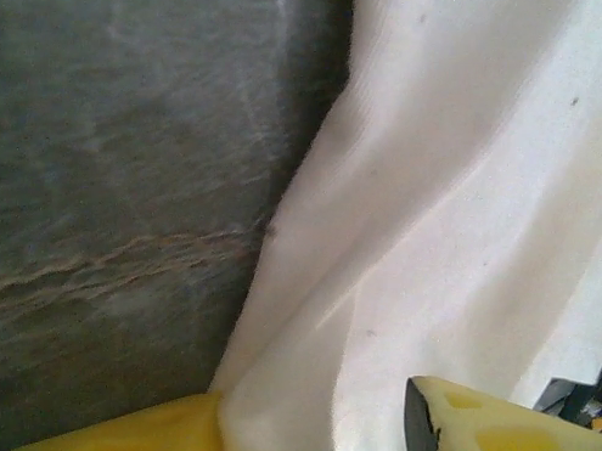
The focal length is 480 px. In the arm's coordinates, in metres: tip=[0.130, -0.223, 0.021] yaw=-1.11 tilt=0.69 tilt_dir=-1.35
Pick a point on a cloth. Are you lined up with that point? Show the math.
Cloth: at (502, 157)
Going straight down, the gripper lands at: (312, 403)
Error right in the image ≈ 0.059 m
Error up in the image ≈ 0.032 m
Image right, in the arm's axes = (cos(yaw), sin(yaw)) = (cos(-1.11), sin(-1.11)) = (0.445, -0.896)
Image up, in the arm's axes = (-sin(yaw), cos(yaw)) = (0.896, 0.445)
Move = error right × image right + error up × image up = 0.059 × (0.445, -0.896) + 0.032 × (0.896, 0.445) = (0.055, -0.039) m
Goal = tip + move = (0.130, -0.223) + (0.055, -0.039) = (0.185, -0.262) m
Length of the move = √(0.055² + (-0.039)²) = 0.067 m
Lined up (within 0.02 m)? 0.067 ≥ 0.02, so no
